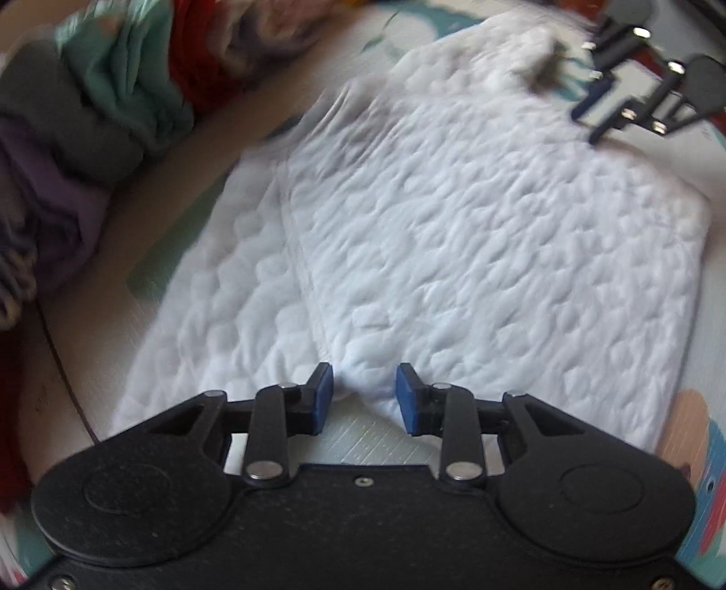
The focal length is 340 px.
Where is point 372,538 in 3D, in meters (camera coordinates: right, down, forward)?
(0.001, 0.039, 0.044)

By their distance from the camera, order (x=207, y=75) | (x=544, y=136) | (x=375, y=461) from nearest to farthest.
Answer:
(x=375, y=461)
(x=544, y=136)
(x=207, y=75)

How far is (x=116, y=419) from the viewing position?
0.145 m

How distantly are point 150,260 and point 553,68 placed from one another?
446 mm

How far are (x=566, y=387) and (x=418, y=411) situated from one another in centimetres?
9.0

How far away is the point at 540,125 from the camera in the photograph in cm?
20.0

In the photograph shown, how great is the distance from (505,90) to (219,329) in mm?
276

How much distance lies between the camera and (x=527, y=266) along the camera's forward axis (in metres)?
0.159

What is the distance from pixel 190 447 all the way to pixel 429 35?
43.3cm

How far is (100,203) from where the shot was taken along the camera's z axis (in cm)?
20.9

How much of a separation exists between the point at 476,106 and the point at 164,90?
0.257 m

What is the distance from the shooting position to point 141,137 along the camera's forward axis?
22.4 cm

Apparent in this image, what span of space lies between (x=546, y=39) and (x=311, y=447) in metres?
0.444

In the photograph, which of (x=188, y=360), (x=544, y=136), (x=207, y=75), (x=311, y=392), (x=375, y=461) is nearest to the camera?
(x=311, y=392)

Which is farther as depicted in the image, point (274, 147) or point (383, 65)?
point (383, 65)

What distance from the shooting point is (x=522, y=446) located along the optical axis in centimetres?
6.8

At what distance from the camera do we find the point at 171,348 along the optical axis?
0.540ft

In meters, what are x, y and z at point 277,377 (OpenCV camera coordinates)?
(-0.042, 0.038, 0.152)

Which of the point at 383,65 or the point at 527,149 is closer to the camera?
the point at 527,149

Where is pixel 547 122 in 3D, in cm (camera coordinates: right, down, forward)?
(13.4, -12.8, 20.1)

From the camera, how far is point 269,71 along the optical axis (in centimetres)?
29.2

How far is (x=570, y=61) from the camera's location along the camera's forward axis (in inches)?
11.37

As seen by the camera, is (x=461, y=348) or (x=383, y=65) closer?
(x=461, y=348)
